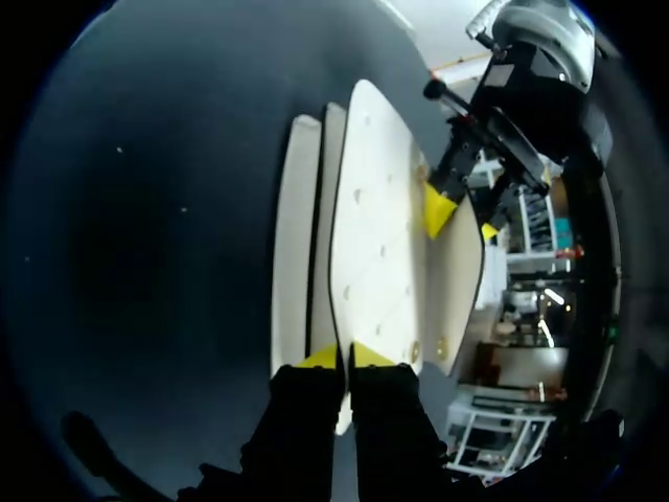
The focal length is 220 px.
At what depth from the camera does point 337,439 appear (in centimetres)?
15.1

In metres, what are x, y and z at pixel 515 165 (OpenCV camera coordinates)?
(0.136, -0.074, 0.124)

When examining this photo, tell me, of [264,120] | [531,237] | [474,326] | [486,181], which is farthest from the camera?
[474,326]

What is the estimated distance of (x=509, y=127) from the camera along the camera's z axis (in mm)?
101

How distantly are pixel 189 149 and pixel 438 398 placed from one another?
0.486 m

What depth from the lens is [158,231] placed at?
3.12 inches

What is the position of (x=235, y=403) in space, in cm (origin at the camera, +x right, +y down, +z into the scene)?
(-6.3, 8.4, 9.9)

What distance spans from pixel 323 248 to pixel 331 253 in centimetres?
5.1

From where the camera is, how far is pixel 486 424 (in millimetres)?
1913

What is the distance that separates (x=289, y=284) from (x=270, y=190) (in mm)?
59

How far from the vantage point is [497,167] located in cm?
210.6

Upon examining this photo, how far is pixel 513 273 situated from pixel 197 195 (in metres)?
3.227

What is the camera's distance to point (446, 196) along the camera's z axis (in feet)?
0.467

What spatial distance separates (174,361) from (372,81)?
0.352 meters

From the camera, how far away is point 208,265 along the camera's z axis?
3.89 inches

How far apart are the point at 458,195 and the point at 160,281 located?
0.625 ft

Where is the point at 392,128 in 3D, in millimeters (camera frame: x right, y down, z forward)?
(34, -91, 132)

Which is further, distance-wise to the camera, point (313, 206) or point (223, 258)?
point (313, 206)

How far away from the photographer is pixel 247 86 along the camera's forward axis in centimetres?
11.0

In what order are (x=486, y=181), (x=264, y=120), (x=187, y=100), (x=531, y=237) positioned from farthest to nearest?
1. (x=486, y=181)
2. (x=531, y=237)
3. (x=264, y=120)
4. (x=187, y=100)

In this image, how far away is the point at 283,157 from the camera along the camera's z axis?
0.134 m

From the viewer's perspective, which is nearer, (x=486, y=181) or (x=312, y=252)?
(x=312, y=252)

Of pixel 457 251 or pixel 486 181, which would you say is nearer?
pixel 457 251
